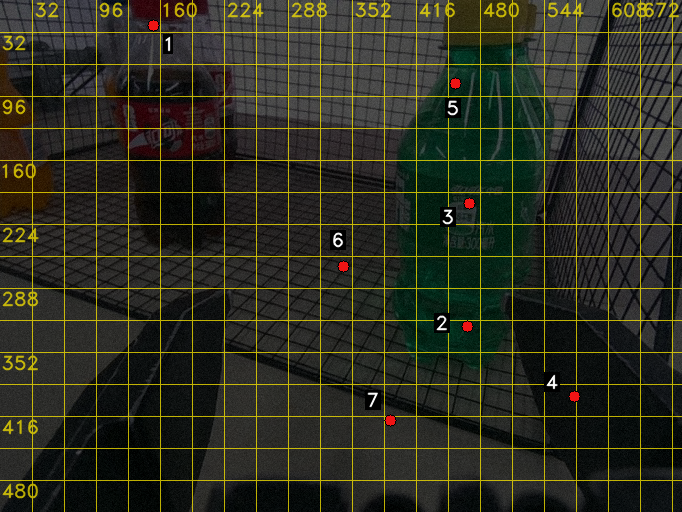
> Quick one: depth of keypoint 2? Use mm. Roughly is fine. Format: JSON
{"answer_mm": 200}
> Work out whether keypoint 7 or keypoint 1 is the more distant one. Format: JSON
{"answer": "keypoint 1"}
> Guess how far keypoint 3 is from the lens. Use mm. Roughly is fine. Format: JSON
{"answer_mm": 167}
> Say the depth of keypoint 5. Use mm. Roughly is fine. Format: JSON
{"answer_mm": 165}
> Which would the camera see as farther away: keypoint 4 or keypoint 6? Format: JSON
{"answer": "keypoint 6"}
